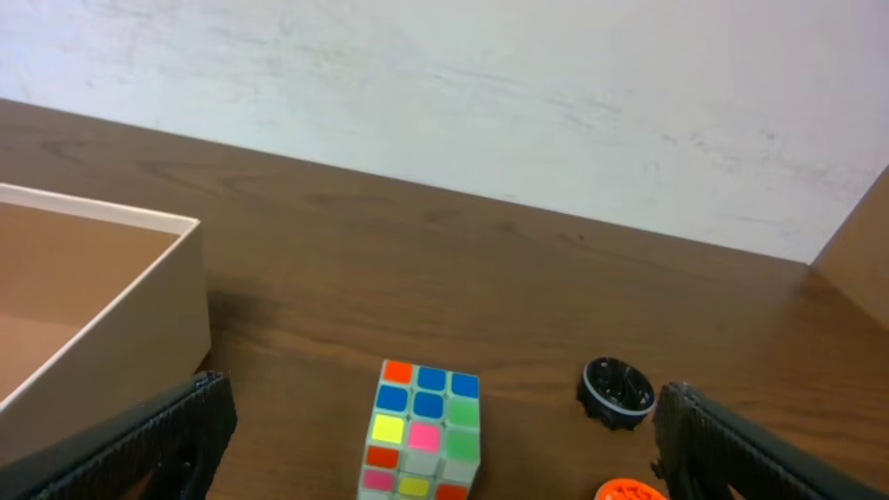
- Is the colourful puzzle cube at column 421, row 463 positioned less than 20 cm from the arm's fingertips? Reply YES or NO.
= YES
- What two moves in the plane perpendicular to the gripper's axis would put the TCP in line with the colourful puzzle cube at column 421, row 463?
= left 0.9 cm, down 11.1 cm
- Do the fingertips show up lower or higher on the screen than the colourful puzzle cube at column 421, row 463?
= higher
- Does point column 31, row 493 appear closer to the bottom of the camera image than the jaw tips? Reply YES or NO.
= YES
